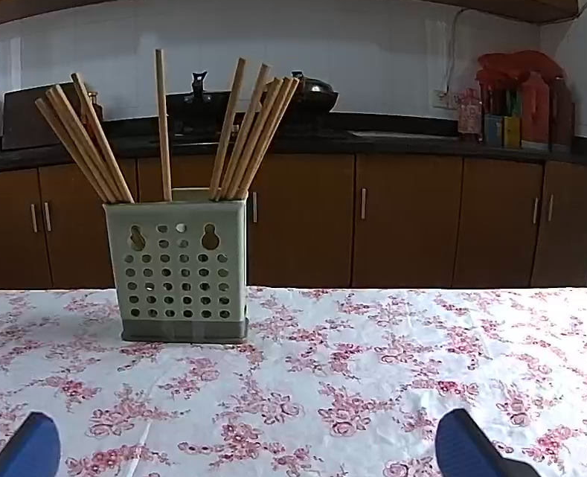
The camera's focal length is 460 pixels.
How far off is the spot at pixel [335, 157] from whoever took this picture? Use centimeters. Roughly 156.7cm
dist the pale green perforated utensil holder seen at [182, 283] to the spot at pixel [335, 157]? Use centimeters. Roughly 121.5cm
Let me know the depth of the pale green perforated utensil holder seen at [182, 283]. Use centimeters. Roughly 42.3cm
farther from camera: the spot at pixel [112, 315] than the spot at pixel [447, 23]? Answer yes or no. No
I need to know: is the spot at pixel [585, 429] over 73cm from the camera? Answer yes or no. No
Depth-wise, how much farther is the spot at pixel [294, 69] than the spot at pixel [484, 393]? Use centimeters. Roughly 165.6cm
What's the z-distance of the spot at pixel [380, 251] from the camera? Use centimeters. Roughly 166.7cm
